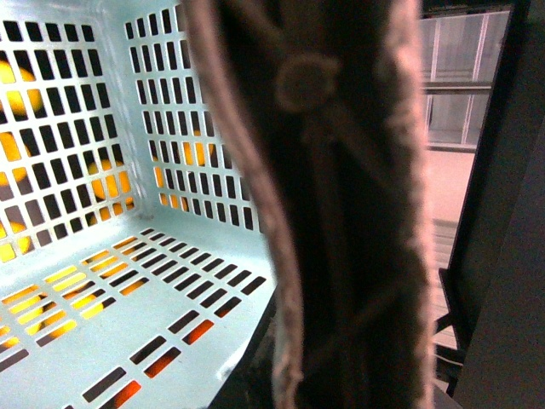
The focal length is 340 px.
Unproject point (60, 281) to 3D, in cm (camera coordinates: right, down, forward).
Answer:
(-16.8, 5.8, 26.8)

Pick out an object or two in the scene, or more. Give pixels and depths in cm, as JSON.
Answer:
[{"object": "basket floor", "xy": [102, 342], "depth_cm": 21.9}]

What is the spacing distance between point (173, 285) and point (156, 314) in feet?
0.096

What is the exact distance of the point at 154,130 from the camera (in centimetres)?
30.0

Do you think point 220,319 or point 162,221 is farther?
point 162,221

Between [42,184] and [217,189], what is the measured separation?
0.140 meters

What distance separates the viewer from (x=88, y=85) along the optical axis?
28.3cm

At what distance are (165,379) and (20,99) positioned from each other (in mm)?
231

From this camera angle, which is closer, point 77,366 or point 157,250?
point 77,366

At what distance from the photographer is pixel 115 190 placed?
0.324 metres

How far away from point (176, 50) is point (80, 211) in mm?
160

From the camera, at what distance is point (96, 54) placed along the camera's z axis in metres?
0.283

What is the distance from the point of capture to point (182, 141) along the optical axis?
291mm

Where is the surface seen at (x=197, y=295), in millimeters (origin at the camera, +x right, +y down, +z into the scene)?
(-55, 63, 250)

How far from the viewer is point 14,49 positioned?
238 mm

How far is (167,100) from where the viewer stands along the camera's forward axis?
0.928 feet

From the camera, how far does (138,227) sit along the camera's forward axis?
32.5 centimetres
